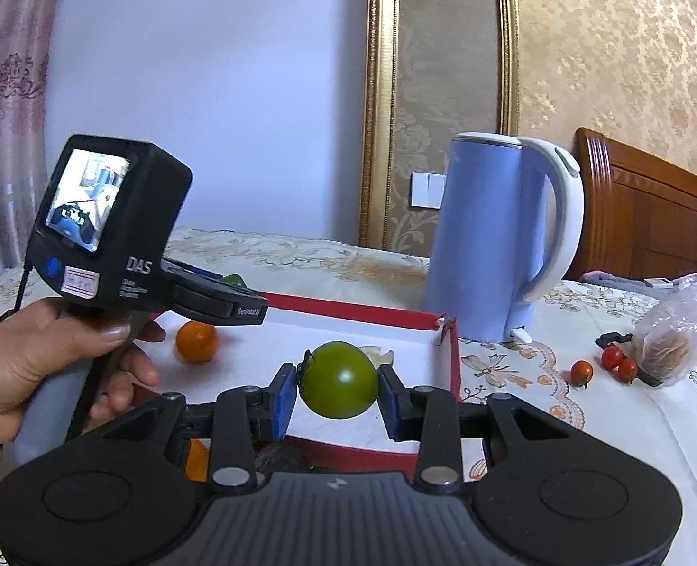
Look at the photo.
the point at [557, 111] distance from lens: 82.0 cm.
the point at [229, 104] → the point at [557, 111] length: 96.9 cm.
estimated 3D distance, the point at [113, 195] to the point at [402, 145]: 82.9 cm.
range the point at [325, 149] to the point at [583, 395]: 87.6 cm.
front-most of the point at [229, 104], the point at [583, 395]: The point at [583, 395].
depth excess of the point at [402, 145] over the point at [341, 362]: 72.5 cm.
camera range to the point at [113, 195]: 12.4 cm.
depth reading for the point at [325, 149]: 94.9 cm.
